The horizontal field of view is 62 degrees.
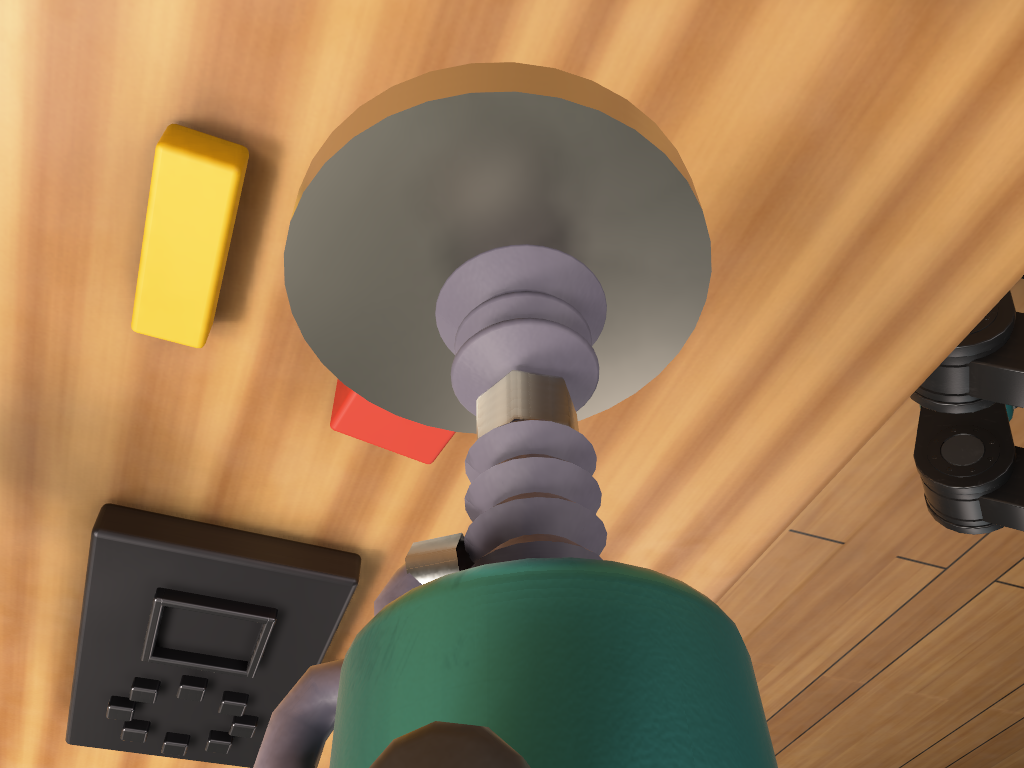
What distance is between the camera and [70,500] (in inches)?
17.66

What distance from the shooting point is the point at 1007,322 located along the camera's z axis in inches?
30.19

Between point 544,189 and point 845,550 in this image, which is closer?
point 544,189

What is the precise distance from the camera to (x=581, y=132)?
0.105m

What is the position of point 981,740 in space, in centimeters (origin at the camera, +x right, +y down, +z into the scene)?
(127.2, 96.6, 231.8)

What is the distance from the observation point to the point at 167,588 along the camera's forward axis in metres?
0.466

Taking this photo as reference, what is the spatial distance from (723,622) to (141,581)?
1.481 ft

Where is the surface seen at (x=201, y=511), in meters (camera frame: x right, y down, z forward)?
(-0.166, 0.068, 0.458)

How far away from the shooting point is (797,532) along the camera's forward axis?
1.684 m

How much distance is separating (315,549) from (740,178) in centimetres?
29.8

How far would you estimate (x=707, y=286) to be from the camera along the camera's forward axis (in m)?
0.122

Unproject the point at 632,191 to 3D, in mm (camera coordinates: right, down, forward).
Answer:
(16, -25, 111)

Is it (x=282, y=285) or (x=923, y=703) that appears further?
(x=923, y=703)

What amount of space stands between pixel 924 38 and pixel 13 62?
1.055 ft

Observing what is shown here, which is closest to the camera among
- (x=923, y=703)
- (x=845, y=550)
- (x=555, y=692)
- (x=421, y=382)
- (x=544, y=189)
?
(x=555, y=692)

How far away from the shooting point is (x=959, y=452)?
3.032ft

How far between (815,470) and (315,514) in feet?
0.885

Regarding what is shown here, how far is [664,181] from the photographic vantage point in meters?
0.110

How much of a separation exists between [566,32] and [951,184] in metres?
0.170

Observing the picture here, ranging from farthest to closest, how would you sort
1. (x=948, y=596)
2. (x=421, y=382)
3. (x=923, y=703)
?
(x=923, y=703) → (x=948, y=596) → (x=421, y=382)

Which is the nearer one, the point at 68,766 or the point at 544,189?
the point at 544,189

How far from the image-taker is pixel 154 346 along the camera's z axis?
384mm

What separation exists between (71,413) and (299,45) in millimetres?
219
